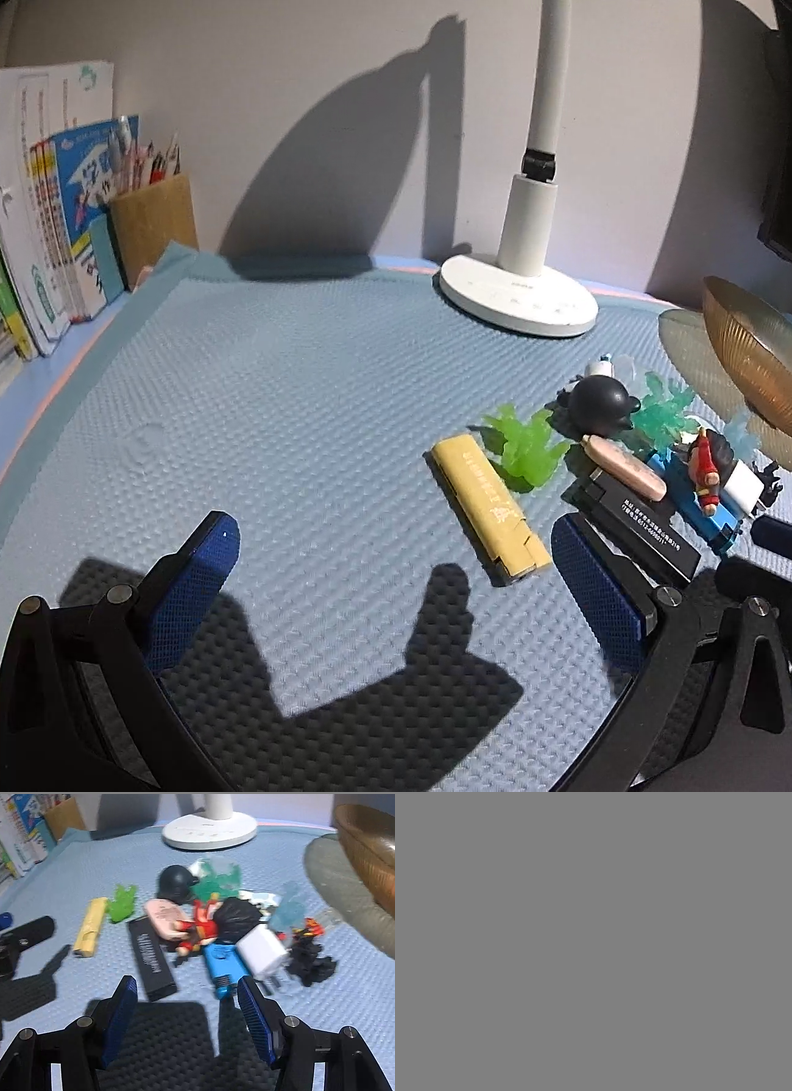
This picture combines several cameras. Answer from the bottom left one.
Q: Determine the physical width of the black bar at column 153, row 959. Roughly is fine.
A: 1in
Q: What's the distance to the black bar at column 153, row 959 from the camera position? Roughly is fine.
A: 6in
